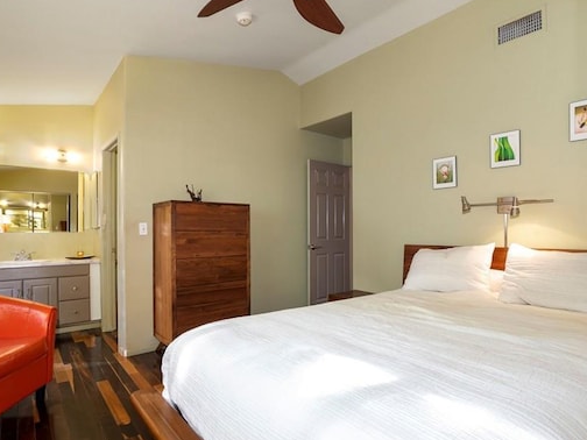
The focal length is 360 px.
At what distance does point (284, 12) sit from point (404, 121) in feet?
4.67

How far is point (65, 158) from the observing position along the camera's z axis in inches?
181

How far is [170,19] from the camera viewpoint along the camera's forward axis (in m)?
2.99

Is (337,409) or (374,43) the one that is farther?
(374,43)

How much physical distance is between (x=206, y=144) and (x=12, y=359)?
8.25 ft

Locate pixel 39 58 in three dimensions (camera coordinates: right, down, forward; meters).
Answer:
(-2.28, -1.45, 3.37)

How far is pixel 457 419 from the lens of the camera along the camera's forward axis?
0.85 m

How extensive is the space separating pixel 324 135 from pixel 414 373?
162 inches

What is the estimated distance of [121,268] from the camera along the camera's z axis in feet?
11.6

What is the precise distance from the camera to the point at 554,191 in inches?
94.1

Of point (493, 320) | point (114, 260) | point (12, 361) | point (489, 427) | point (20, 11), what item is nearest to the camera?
point (489, 427)

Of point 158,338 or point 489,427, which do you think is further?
point 158,338

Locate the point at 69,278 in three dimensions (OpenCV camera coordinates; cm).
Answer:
(-250, 66, 412)

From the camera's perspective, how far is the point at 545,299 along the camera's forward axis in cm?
198

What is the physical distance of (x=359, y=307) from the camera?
214cm

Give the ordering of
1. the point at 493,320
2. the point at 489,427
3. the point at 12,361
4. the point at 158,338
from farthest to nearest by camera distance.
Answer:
the point at 158,338, the point at 12,361, the point at 493,320, the point at 489,427

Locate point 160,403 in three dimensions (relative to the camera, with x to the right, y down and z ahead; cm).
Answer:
(-60, 83, 163)

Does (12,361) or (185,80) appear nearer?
(12,361)

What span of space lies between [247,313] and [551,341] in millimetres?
2653

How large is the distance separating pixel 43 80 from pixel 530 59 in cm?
445

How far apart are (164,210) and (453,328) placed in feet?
8.59

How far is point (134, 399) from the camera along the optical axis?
1.70 m

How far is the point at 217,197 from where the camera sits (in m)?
3.96
